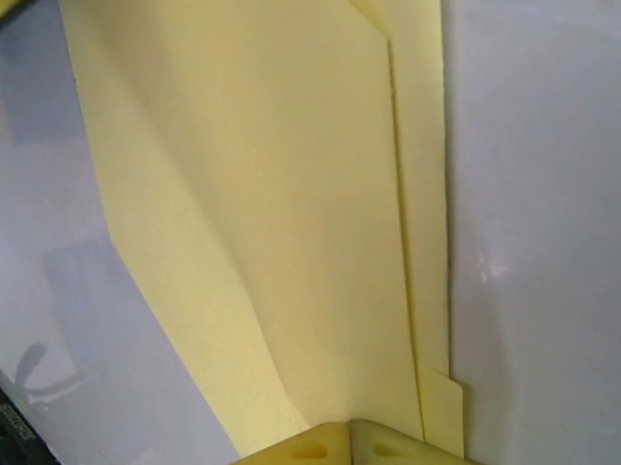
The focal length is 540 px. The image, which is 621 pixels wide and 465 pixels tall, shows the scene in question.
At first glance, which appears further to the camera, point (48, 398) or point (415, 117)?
point (48, 398)

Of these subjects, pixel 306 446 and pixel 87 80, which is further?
pixel 87 80

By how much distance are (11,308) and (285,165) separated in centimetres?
22.8

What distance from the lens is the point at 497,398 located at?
68 millimetres

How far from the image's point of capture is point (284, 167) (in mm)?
84

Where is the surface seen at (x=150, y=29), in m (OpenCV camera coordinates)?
(-0.028, -0.036, 0.099)

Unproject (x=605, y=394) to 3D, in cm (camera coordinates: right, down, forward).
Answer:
(3.3, 1.8, 5.7)

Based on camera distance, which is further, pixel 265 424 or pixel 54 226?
pixel 54 226

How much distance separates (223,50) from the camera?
8.6 cm

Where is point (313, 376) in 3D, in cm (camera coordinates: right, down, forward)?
(0.1, 2.6, 9.5)

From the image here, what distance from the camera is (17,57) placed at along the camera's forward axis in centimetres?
15.4

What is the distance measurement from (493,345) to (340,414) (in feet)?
0.120

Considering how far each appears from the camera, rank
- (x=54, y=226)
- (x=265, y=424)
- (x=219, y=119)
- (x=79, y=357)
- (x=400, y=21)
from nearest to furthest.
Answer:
(x=400, y=21) < (x=219, y=119) < (x=265, y=424) < (x=54, y=226) < (x=79, y=357)

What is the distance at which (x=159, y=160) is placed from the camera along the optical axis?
0.368ft

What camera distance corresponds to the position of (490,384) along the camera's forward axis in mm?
68

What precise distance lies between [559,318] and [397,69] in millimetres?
34

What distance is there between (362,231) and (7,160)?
0.161m

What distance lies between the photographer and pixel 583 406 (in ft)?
0.196

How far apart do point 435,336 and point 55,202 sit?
0.136 m

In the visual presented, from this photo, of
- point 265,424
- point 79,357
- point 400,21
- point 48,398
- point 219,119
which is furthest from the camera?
point 48,398

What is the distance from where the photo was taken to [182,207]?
111 millimetres

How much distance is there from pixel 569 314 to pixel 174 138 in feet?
0.253

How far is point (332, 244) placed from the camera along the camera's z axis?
8.1 centimetres
